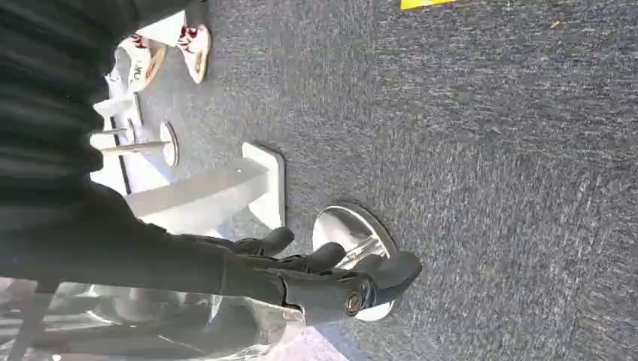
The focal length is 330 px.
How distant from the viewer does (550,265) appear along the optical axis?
0.562 metres

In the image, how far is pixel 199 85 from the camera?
1628 millimetres

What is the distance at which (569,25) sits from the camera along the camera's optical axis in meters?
0.473

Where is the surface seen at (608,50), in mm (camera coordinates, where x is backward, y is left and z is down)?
(-448, -401, -184)

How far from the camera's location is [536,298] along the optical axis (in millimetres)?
592

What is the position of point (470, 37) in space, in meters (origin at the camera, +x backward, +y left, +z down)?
(-0.583, -0.273, -0.264)

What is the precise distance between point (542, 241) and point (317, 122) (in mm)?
634

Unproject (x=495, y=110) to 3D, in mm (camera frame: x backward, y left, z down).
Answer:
(-578, -314, -129)

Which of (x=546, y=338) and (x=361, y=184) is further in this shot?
(x=361, y=184)

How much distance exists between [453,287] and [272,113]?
795 millimetres

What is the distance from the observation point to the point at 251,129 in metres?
1.297

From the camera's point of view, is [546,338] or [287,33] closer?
[546,338]

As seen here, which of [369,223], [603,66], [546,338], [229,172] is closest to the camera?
[603,66]

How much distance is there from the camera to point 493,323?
0.672 meters

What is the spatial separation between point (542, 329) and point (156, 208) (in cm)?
99.9

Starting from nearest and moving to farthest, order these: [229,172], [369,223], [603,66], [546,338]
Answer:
[603,66], [546,338], [369,223], [229,172]

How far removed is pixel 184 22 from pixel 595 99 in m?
1.553

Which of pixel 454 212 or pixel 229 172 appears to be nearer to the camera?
pixel 454 212

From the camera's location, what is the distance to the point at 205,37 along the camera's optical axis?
1.459 m

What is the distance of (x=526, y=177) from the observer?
22.16 inches

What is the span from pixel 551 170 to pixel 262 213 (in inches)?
39.88

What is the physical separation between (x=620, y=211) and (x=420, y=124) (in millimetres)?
362

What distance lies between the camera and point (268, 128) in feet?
3.932
